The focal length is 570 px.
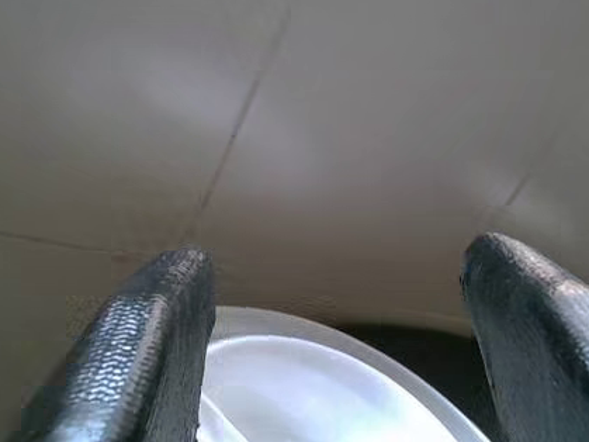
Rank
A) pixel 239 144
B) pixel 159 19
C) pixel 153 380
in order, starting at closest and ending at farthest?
pixel 153 380
pixel 159 19
pixel 239 144

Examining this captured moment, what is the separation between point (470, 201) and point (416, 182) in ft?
0.162

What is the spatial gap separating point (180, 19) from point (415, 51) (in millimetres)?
126

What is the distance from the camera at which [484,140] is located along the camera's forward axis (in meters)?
0.358

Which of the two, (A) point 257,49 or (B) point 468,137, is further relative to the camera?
(B) point 468,137

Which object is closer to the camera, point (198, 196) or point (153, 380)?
point (153, 380)

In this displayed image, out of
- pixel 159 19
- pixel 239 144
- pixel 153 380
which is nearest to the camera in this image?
pixel 153 380

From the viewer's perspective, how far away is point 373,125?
326 mm

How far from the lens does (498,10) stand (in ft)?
1.015

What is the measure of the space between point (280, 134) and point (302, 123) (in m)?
0.014

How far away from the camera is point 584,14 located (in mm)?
329

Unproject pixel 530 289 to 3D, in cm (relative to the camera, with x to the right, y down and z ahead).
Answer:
(3.2, 0.9, 7.8)

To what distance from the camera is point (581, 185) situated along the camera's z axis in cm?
40.9

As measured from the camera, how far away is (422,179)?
1.183 ft

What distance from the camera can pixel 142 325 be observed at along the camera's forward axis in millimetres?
69

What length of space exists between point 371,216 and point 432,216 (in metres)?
0.046

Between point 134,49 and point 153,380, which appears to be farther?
point 134,49

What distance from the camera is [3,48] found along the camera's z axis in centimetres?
24.3

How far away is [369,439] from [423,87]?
7.47 inches

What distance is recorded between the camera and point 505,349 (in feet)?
0.278

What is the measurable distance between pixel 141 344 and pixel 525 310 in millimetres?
50

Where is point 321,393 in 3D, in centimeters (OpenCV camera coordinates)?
(1.3, 8.0, 26.6)

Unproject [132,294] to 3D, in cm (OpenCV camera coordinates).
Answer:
(-2.1, 1.0, 7.6)
